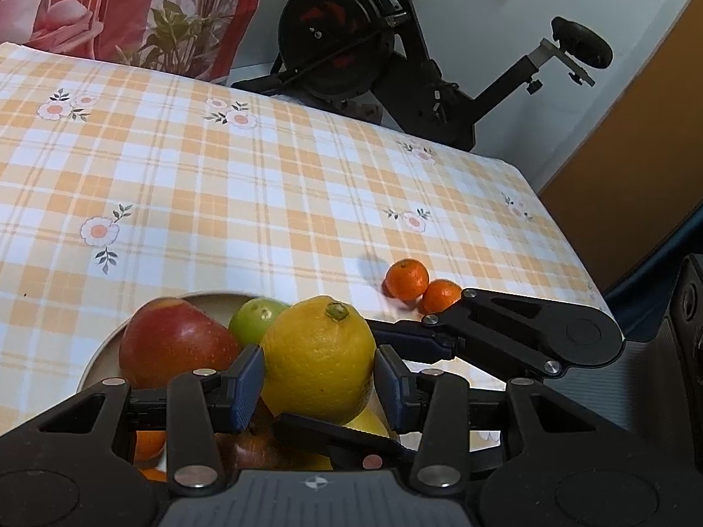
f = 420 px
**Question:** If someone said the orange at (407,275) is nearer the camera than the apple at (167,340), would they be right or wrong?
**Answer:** wrong

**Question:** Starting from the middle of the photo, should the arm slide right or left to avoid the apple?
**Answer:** right

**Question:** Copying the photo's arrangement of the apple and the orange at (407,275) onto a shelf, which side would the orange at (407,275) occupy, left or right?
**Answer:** right

